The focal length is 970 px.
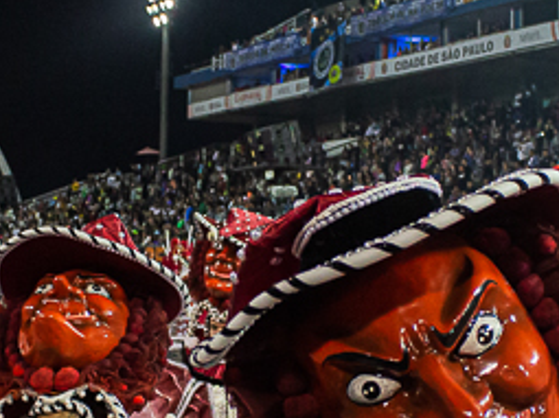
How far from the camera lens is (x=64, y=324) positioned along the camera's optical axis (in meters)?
2.66

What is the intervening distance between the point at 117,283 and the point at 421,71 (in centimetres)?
2026

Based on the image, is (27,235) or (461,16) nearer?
(27,235)

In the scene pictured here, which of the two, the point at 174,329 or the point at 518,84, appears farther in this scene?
the point at 518,84

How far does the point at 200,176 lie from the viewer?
1029 inches

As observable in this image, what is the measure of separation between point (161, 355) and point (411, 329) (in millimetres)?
1764

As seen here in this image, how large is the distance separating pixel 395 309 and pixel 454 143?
65.9 feet

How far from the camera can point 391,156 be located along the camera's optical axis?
22.4m

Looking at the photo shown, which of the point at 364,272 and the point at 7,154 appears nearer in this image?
the point at 364,272

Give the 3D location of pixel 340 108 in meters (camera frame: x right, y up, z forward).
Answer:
(1.71, 2.80, 27.23)

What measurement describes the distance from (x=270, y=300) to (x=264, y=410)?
20 centimetres

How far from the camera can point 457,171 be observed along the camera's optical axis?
64.3 feet

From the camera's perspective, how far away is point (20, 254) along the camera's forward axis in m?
2.77

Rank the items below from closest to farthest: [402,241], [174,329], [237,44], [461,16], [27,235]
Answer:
[402,241], [27,235], [174,329], [461,16], [237,44]

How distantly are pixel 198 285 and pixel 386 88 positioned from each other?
65.8ft

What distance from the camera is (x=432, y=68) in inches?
872

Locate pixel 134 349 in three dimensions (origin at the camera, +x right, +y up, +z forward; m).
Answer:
(-0.42, -0.41, 2.81)

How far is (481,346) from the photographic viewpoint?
1260 millimetres

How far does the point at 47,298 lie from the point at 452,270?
5.48 feet

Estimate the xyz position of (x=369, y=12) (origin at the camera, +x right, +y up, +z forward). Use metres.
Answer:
(2.20, 4.83, 24.08)

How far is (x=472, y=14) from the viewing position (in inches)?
911

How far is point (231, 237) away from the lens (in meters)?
5.23

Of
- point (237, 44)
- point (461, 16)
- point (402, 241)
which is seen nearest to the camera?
point (402, 241)
